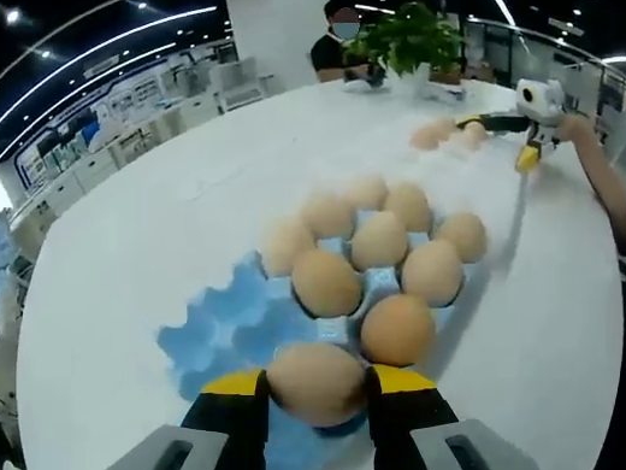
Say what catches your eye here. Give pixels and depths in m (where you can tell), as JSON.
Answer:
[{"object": "potted plant", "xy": [405, 41], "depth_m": 0.535}, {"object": "brown egg", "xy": [317, 381], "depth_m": 0.094}, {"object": "white table", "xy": [146, 234], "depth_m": 0.326}, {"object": "blue egg tray", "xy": [232, 325], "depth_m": 0.149}, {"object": "seated person", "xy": [338, 42]}]

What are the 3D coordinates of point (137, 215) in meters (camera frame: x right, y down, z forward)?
(-0.316, -0.041, 0.382)

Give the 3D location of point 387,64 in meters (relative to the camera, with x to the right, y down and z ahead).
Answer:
(0.235, -0.548, 0.660)

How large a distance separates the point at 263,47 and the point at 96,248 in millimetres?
3587

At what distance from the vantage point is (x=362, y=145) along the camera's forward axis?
346 millimetres

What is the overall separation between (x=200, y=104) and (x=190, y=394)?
8.961ft

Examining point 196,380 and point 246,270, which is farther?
point 246,270

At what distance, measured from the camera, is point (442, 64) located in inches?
23.12

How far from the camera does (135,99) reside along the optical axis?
3912 millimetres

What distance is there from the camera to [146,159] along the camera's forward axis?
677 mm

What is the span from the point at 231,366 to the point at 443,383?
14.1cm

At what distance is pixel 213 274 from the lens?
0.242 meters

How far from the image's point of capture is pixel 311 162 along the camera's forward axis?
1.303ft

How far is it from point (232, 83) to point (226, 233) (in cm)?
275.7

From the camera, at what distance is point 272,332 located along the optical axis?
6.27 inches

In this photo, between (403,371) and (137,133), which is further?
(137,133)

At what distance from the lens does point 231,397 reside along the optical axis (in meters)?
0.075

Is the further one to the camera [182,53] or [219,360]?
[182,53]
